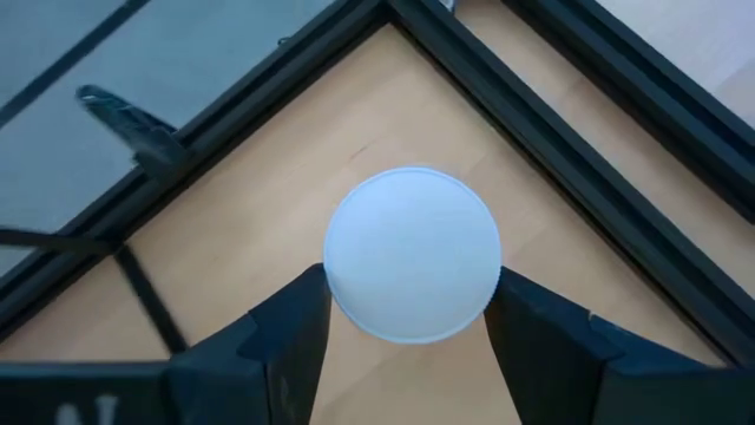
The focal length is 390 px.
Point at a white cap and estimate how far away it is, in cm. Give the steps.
Position in the image: (413, 242)
Opposite edges: (323, 255), (500, 255)
Span in the image = 500 - 323 = 177 px
True span ≈ 4.4 cm
Distance from the camera = focal length · true span / span in the image = 390 · 4.4 / 177 = 9.7 cm
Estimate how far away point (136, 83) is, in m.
1.038
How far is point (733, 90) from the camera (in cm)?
18.5
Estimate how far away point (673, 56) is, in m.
0.194
